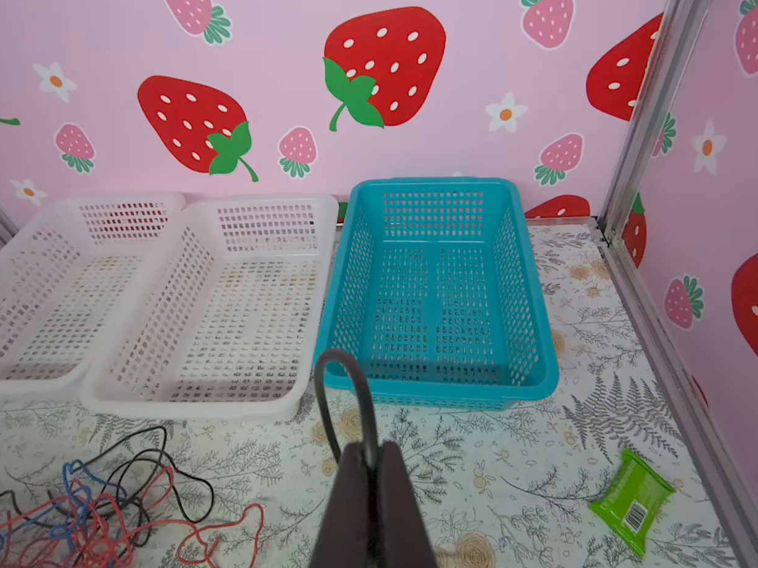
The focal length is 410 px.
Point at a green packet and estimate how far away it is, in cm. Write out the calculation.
Pixel: (636, 494)
Edge pixels: (615, 533), (653, 470)
Span in the image = sqrt((653 - 615)^2 + (533 - 470)^2) = 74 px
True span ≈ 7.6 cm
Depth = focal length * true span / span in the image = 410 * 7.6 / 74 = 42.1 cm
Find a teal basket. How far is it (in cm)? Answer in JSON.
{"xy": [436, 312], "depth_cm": 61.9}
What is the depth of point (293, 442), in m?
0.508
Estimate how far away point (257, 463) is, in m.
0.495
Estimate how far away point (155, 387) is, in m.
0.561
